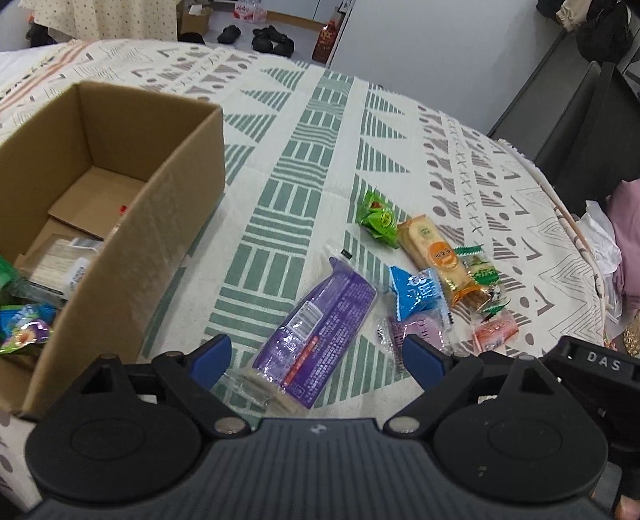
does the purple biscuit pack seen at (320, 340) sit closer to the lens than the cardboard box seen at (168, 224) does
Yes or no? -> No.
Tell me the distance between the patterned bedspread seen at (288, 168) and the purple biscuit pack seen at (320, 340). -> I get 18.2 cm.
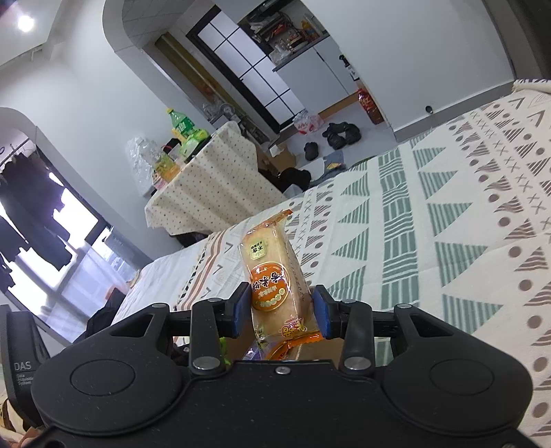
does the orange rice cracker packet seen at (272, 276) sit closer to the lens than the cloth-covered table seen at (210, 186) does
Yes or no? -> Yes.
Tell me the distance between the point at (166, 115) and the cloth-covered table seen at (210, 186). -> I get 101.7 cm.
